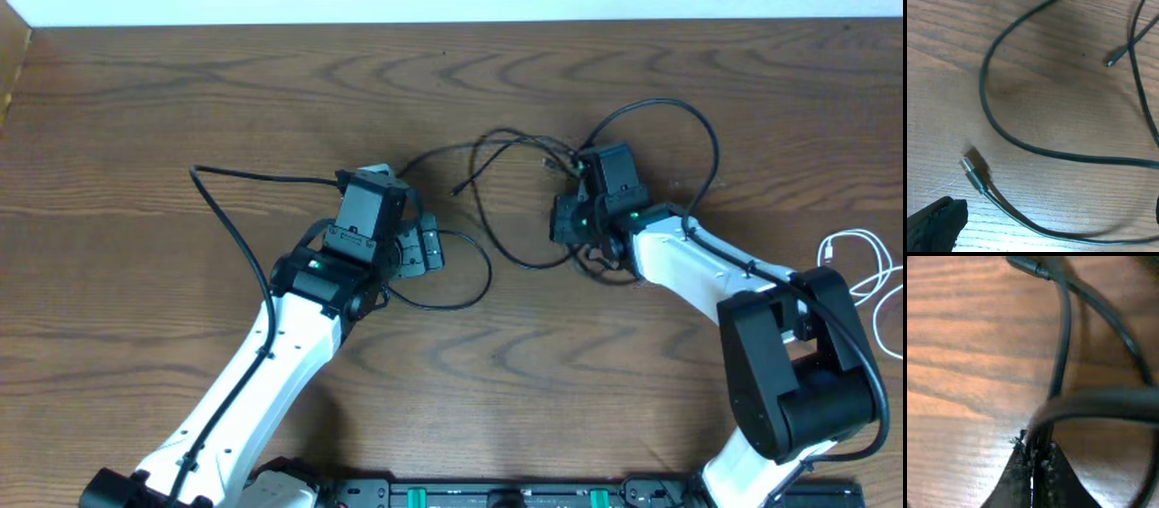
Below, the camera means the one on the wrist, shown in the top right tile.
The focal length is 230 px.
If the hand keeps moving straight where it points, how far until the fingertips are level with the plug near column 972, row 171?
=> 9.7 cm.
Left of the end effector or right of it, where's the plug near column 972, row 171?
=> Left.
